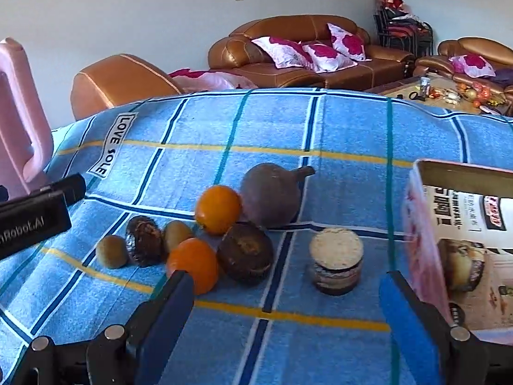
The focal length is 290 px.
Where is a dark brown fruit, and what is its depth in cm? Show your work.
Location: (246, 253)
Edges: (222, 239), (271, 268)
Size in the image = √((271 − 222)² + (268 − 239)²) = 57 px
Actual size ≈ 3.6 cm
Distance from the camera = focal length × actual size / size in the image = 290 × 3.6 / 57 = 18.3 cm
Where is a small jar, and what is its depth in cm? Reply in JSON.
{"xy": [337, 261], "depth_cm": 15.8}
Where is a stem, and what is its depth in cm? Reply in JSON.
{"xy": [305, 172], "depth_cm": 20.8}
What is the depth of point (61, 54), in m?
1.34
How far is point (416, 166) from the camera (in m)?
0.20
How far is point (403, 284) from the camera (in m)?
0.10
